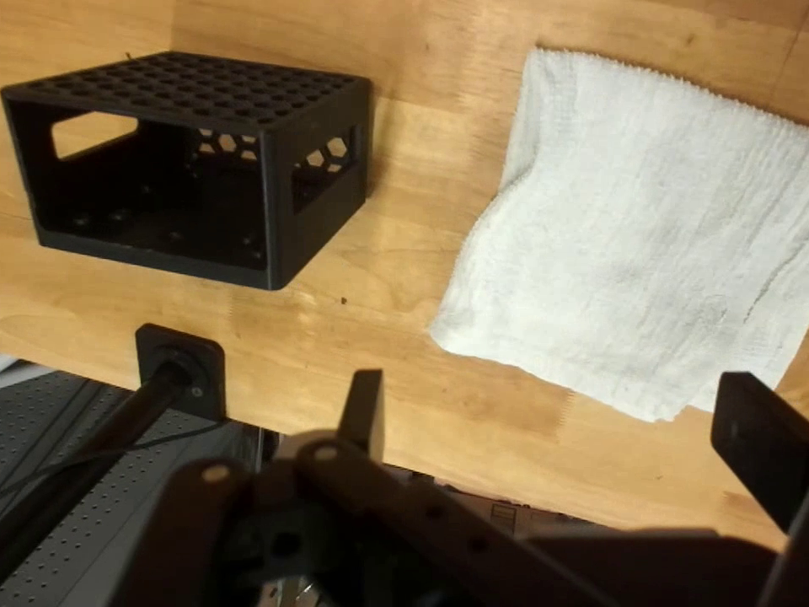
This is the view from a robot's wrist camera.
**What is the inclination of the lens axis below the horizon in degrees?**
57

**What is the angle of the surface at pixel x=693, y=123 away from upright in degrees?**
86

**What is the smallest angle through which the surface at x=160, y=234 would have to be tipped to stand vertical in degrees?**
5

